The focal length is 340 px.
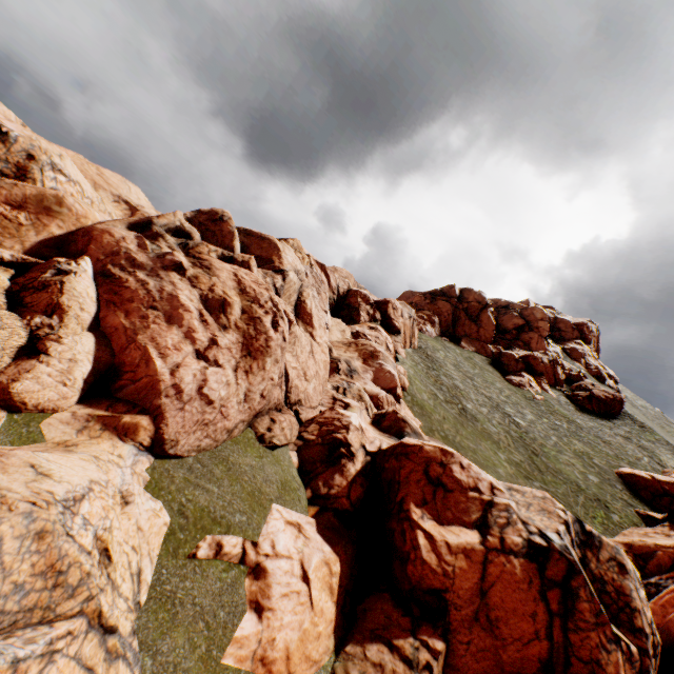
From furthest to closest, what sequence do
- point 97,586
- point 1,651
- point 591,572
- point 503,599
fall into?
point 591,572 → point 503,599 → point 97,586 → point 1,651

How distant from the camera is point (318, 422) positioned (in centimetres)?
1491

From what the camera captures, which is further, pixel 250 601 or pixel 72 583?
pixel 250 601

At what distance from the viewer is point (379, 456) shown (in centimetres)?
1340

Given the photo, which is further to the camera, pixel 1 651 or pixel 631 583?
pixel 631 583

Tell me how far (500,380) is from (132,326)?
5144 cm

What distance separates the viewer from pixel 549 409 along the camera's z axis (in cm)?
4725

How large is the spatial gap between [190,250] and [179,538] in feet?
34.8

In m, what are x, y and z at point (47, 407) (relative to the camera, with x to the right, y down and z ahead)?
(-7.01, 1.70, 8.17)

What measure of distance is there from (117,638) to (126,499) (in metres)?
2.74

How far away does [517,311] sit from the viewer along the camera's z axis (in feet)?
231

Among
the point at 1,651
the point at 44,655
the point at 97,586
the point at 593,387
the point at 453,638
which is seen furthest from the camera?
the point at 593,387

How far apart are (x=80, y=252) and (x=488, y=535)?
16.4 meters

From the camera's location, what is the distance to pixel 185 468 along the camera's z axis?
9375mm

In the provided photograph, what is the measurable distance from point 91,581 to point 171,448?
173 inches

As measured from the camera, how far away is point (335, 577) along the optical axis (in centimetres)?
970

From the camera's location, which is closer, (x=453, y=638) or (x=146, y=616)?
(x=146, y=616)

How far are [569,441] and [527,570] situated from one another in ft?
121

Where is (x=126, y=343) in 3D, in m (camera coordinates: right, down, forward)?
(-6.23, 0.20, 9.99)

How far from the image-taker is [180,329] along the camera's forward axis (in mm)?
10734

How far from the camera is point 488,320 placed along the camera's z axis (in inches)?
2414

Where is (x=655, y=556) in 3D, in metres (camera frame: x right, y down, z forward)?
(20.13, 13.88, 21.30)

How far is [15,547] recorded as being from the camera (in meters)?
4.47
